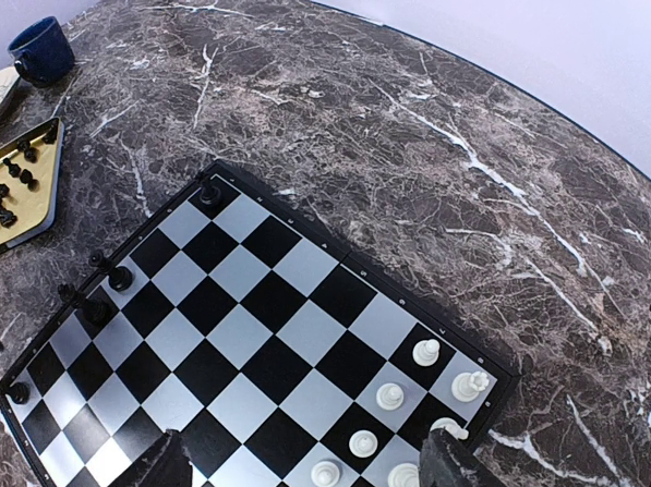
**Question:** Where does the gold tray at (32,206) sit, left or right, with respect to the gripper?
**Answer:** left

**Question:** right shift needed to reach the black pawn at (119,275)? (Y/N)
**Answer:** N

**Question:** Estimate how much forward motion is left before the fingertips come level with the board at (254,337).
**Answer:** around 0.125m

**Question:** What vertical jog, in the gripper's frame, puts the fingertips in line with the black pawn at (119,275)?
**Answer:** down by 0.028m

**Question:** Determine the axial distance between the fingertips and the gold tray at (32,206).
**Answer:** around 0.257m

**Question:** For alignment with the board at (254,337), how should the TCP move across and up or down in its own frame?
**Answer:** left by 0.032m; down by 0.054m

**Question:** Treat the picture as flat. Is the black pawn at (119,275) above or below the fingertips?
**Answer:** above

